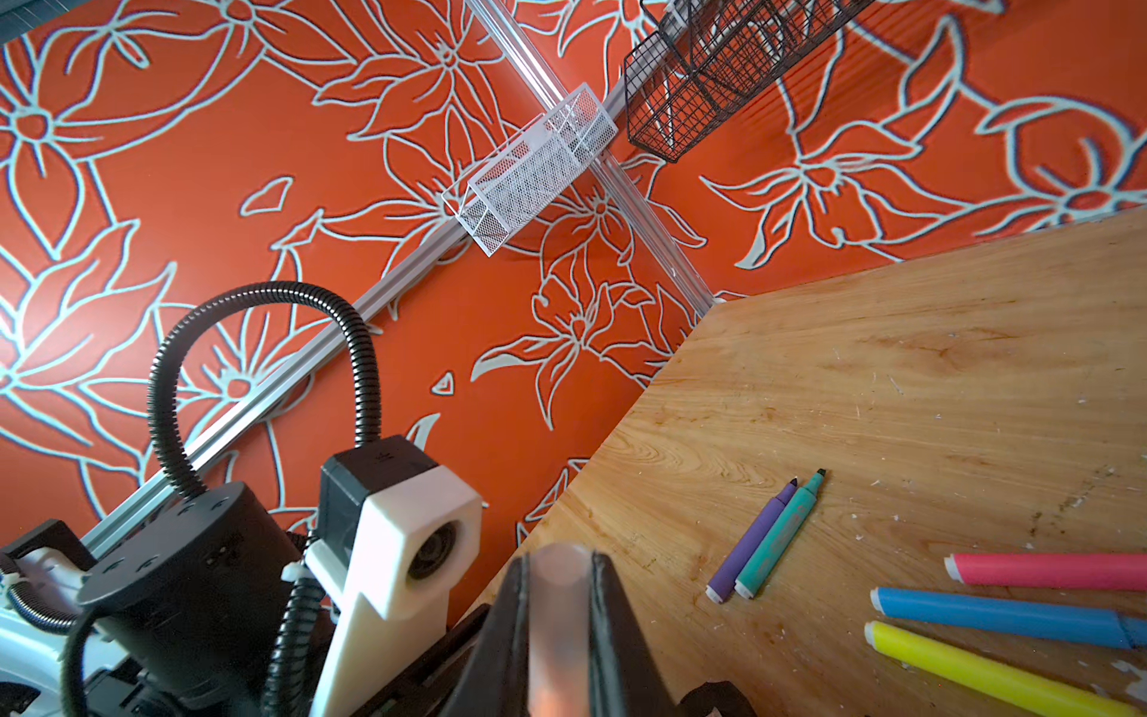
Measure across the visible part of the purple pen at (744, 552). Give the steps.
Real size ~ 12.2 cm
Edge pixels: (711, 599), (796, 480)
Apparent size = sqrt((796 - 711)**2 + (599 - 480)**2) = 146 px
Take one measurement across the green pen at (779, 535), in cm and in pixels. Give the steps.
Real size ~ 12.4 cm
Edge pixels: (740, 594), (824, 469)
Apparent size = sqrt((824 - 740)**2 + (594 - 469)**2) = 151 px
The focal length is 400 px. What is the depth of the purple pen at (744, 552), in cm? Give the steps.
Distance = focal length * real size / apparent size = 400 * 12.2 / 146 = 33.4 cm
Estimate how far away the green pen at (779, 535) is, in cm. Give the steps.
Distance = focal length * real size / apparent size = 400 * 12.4 / 151 = 32.8 cm
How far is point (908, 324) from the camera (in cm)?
41.3
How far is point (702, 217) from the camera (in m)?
0.71
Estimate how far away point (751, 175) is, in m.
0.59
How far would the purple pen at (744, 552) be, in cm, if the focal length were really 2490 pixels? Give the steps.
Distance = focal length * real size / apparent size = 2490 * 12.2 / 146 = 208.1 cm
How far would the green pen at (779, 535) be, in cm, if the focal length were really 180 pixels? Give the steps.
Distance = focal length * real size / apparent size = 180 * 12.4 / 151 = 14.8 cm
